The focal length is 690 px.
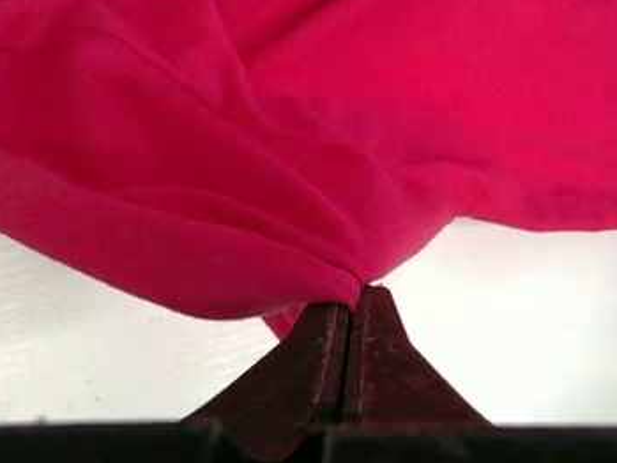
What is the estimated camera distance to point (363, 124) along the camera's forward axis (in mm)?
278

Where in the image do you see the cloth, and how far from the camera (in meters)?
(343,16), 0.262 meters

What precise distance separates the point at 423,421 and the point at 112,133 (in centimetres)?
17.7

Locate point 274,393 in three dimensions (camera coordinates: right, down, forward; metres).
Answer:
(-0.004, 0.020, 0.088)

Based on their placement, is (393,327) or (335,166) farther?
(335,166)

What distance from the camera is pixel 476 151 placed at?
30.4cm

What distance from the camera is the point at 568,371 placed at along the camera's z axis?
40.3 centimetres

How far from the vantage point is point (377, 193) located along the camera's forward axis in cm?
27.7

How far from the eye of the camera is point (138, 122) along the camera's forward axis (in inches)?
9.08

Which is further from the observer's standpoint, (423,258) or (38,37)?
(423,258)

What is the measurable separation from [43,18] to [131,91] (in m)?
0.033

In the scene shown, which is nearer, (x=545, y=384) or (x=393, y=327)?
(x=393, y=327)

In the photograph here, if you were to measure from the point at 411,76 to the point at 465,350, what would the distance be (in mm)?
155

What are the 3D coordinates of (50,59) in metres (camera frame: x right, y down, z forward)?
(-0.080, -0.054, 0.223)

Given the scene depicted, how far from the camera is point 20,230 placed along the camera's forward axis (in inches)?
8.53

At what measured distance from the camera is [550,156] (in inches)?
12.68

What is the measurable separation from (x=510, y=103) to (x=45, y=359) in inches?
8.68

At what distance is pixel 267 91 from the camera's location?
0.849ft
